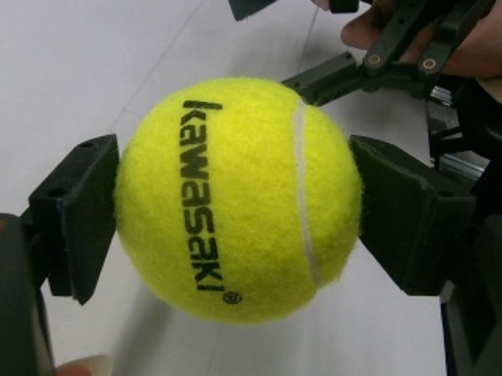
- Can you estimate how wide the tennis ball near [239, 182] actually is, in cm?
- Something like 5.4 centimetres.
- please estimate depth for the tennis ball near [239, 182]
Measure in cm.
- Depth: 6.2 centimetres.
